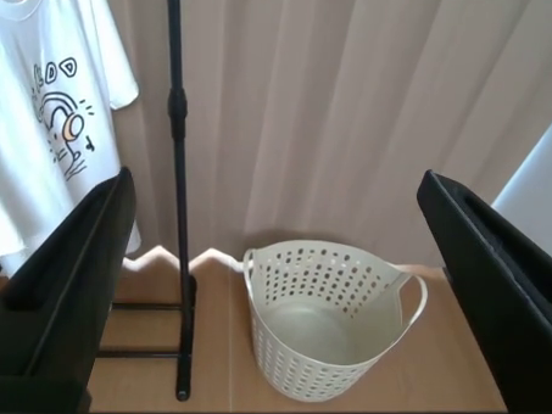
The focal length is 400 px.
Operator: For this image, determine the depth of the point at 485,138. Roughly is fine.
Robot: Looks like 43 inches.
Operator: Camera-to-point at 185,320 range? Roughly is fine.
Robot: I'd estimate 44 inches.
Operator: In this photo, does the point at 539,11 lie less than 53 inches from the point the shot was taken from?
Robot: Yes
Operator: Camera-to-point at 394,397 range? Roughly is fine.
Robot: That's 46 inches.
